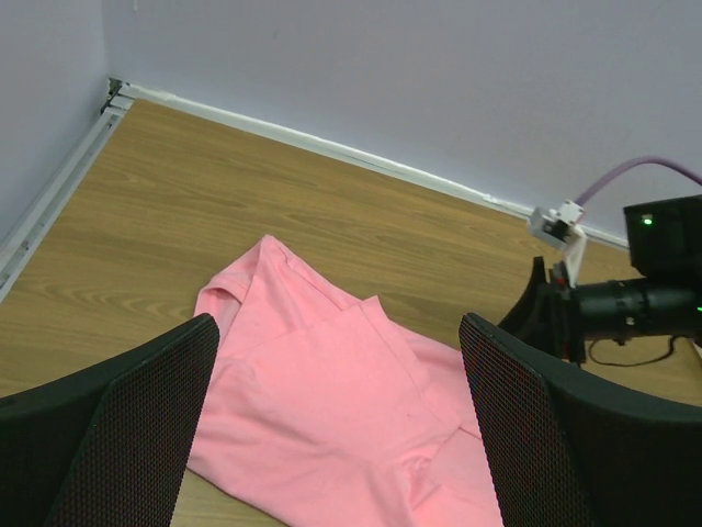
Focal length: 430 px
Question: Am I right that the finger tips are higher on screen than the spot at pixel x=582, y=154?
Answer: no

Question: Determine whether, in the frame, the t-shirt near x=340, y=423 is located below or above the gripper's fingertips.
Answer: below

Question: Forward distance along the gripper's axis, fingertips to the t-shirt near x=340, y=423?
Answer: 2.4 inches

